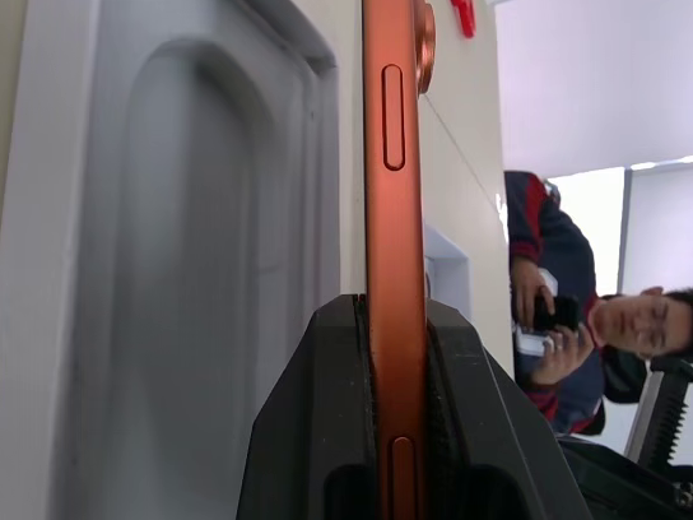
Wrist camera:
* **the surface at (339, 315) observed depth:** 0.082m
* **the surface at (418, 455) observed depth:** 0.068m
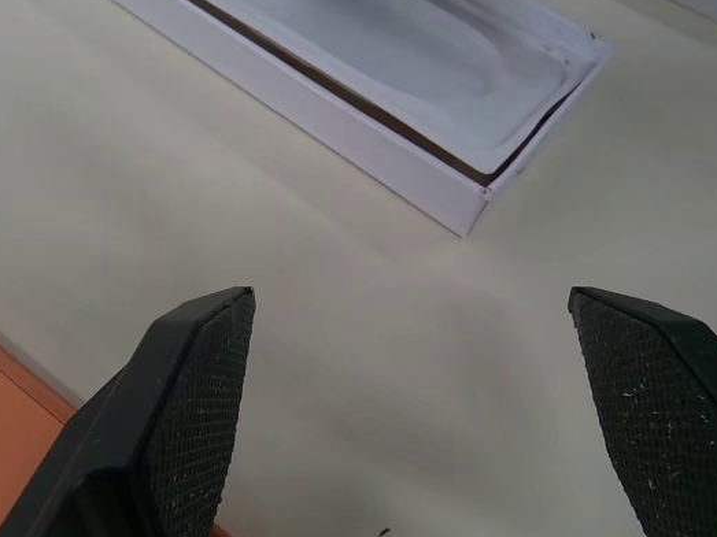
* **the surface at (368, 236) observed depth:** 0.173m
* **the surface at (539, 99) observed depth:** 0.189m
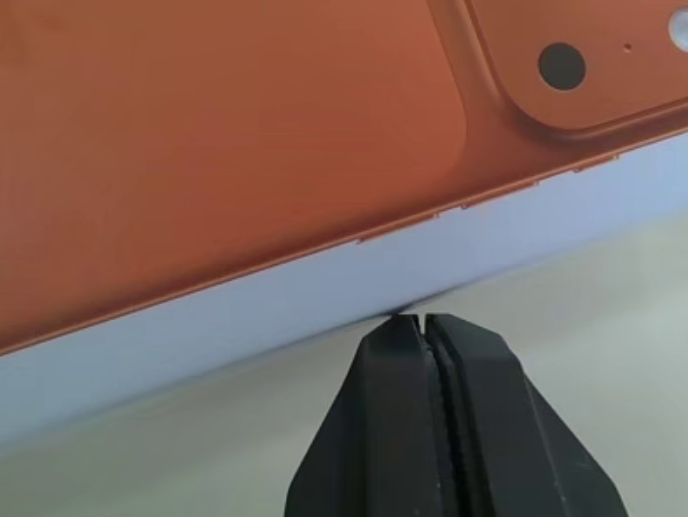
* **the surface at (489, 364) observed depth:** 0.076m
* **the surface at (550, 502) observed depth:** 0.061m
